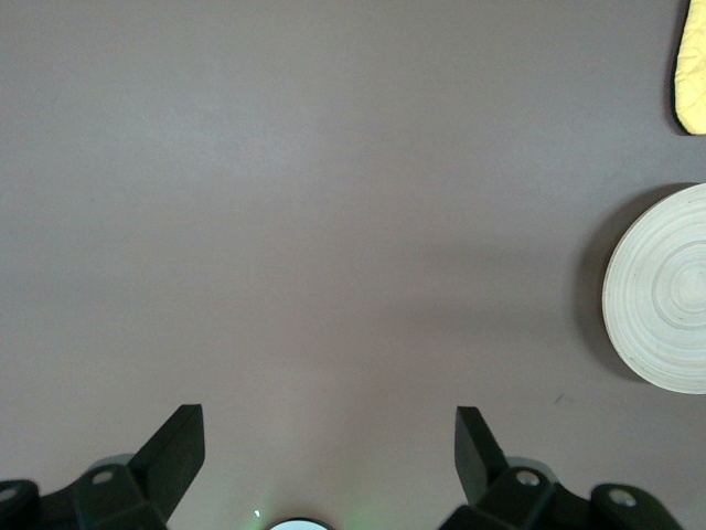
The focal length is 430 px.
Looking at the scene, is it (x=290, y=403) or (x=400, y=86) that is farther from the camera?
(x=290, y=403)

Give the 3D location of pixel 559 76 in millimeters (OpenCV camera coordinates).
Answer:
(273, -259, 571)

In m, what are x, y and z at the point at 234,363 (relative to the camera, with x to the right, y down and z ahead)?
(-0.186, 0.144, 0.651)

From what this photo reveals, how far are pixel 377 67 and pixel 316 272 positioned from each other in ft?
0.958

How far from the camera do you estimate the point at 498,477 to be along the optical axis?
110 millimetres

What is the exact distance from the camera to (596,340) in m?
0.640

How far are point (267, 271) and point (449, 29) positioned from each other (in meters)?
0.412

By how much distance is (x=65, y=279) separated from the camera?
630mm

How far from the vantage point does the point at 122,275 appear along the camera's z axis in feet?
2.060

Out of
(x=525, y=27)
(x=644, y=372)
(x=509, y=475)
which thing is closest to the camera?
(x=509, y=475)

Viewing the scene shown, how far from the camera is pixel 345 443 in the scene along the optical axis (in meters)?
0.674

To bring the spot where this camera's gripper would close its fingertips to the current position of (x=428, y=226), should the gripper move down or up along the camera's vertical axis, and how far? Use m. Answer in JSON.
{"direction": "up", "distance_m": 0.123}

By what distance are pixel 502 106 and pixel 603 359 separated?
0.405 m

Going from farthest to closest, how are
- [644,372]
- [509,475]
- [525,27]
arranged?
1. [644,372]
2. [525,27]
3. [509,475]

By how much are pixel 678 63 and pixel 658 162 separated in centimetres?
12.5

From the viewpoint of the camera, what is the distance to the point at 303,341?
2.111 feet

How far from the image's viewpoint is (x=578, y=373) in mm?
650

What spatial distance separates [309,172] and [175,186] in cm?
19.1

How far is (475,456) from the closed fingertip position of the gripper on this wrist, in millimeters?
61

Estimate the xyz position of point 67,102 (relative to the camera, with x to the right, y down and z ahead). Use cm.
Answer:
(-39.7, -23.0, 58.3)

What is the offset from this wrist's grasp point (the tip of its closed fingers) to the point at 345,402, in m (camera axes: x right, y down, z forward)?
(-0.006, 0.143, 0.497)

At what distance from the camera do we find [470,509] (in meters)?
0.087

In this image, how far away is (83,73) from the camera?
57.6cm

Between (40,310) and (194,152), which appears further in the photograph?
(40,310)

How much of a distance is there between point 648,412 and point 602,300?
220 mm

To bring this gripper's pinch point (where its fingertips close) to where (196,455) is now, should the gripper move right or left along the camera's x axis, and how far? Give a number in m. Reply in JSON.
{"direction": "left", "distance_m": 0.044}
